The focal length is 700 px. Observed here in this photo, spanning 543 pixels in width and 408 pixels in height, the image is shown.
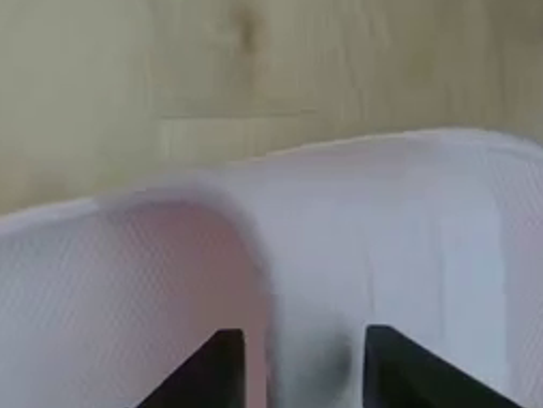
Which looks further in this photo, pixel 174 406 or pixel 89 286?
pixel 89 286

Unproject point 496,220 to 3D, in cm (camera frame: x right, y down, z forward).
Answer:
(5.4, 0.4, 16.8)

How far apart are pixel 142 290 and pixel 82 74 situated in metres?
0.052

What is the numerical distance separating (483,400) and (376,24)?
0.435ft

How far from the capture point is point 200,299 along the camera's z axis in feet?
0.470

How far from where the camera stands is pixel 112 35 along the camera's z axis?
16.0 cm

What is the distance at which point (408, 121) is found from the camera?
7.68 inches

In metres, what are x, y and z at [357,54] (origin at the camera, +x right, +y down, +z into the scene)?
(0.022, -0.039, 0.188)

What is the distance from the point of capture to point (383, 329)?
0.343 ft

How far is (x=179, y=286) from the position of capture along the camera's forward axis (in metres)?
0.143

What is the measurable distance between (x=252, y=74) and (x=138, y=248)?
0.058 meters

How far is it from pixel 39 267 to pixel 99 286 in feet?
0.042

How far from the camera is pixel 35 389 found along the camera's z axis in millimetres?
137

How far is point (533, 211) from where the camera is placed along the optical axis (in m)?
0.173

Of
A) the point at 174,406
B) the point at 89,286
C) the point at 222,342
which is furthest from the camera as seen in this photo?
the point at 89,286

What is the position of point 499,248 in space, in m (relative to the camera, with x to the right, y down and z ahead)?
(0.054, 0.011, 0.168)

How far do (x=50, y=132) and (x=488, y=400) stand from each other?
112mm

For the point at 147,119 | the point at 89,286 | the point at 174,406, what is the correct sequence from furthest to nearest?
1. the point at 147,119
2. the point at 89,286
3. the point at 174,406

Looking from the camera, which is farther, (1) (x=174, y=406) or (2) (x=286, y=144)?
(2) (x=286, y=144)

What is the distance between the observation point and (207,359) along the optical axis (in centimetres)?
8.9

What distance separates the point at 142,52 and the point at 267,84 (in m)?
0.033

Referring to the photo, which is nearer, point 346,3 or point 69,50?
point 69,50

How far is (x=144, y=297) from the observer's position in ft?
0.469
